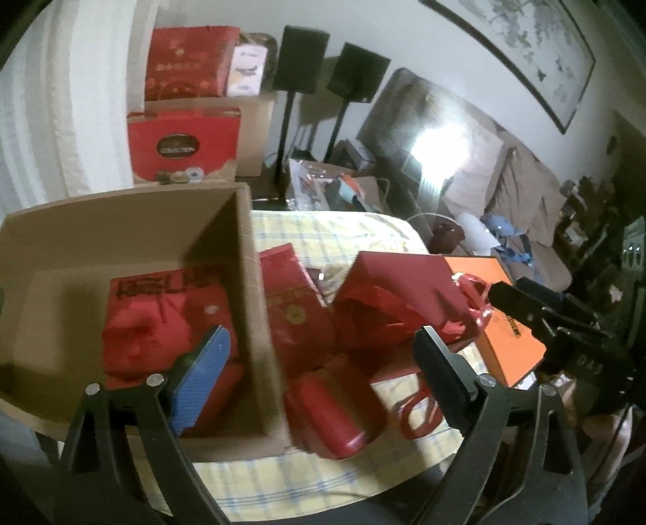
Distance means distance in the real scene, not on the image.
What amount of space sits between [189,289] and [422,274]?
0.257 m

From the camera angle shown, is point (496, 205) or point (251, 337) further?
point (496, 205)

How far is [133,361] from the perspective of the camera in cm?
17.1

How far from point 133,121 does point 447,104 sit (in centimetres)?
111.3

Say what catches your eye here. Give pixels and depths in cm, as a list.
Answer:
- open cardboard box [242, 250]: 19.0 cm
- red case [331, 416]: 15.9 cm
- red flat packet [291, 307]: 28.5 cm
- red gift bag [396, 299]: 20.9 cm

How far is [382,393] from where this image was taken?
0.253m

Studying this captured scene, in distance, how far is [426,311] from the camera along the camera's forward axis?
222 mm

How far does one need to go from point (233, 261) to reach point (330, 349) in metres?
0.159

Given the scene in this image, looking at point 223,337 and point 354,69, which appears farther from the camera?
point 354,69

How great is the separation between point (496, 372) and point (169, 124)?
0.833 metres

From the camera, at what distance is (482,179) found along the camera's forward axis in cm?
97.7

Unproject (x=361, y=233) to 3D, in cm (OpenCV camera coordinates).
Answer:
(7.1, -4.7, 42.9)

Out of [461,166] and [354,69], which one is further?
[461,166]

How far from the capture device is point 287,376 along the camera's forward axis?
238 millimetres

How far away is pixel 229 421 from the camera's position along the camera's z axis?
18.6 cm

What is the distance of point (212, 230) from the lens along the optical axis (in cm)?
26.7

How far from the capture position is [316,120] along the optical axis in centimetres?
101.1

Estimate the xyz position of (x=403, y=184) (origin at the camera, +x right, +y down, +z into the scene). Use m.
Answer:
(0.280, -0.255, 0.787)
